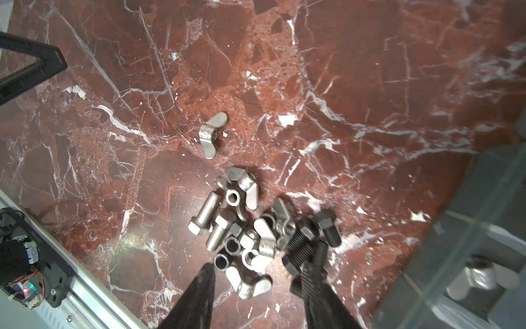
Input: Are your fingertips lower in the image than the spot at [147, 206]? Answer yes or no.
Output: Yes
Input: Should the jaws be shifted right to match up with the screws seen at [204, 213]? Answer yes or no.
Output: No
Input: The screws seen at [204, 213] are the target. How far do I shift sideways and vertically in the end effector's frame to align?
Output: Left 2.6 in; down 2.4 in
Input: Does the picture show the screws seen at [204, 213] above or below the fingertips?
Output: Above
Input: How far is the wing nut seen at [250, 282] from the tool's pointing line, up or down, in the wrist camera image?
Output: Down 4.9 in
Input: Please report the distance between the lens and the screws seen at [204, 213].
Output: ~8.8 in
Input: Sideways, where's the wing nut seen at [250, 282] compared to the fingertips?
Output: Left 0.3 in
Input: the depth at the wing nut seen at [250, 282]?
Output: ~8.5 in
